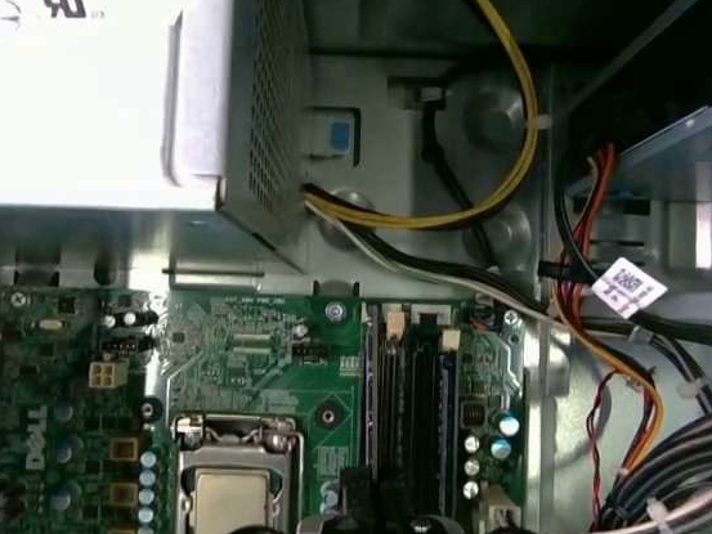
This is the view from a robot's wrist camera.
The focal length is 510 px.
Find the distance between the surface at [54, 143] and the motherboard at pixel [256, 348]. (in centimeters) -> 14.7 cm
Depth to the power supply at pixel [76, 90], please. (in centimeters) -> 7.2 cm
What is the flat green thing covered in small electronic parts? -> It is a computer motherboard.
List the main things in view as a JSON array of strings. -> ["power supply", "motherboard", "processor socket", "memory slots", "cables", "white label", "metal computer case"]
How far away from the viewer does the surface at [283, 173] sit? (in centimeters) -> 13.9 cm
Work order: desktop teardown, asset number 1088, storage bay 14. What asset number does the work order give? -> Asset number 1088
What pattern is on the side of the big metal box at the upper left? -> It has a grid of many small perforated holes.
